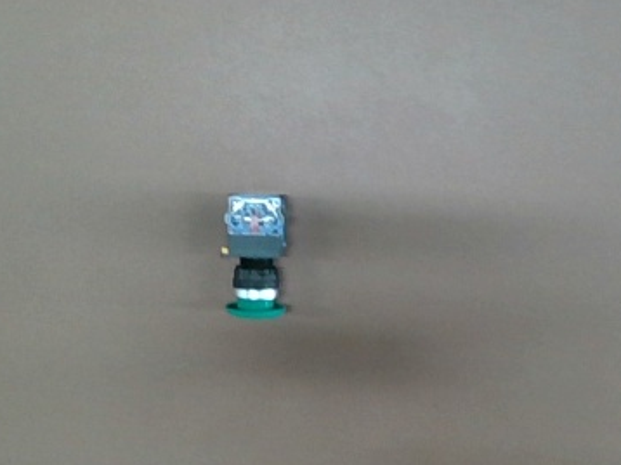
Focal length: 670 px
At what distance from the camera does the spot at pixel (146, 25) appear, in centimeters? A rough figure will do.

Estimated at 43 centimeters.

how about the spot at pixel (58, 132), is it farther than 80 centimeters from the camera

No

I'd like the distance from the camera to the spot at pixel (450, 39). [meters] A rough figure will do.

Around 0.42 meters.

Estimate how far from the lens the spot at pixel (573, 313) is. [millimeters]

Maybe 440 millimeters.

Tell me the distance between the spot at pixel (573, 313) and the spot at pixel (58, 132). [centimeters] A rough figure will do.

About 36 centimeters.

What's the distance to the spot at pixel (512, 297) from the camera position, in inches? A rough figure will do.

The camera is 17 inches from the spot at pixel (512, 297).

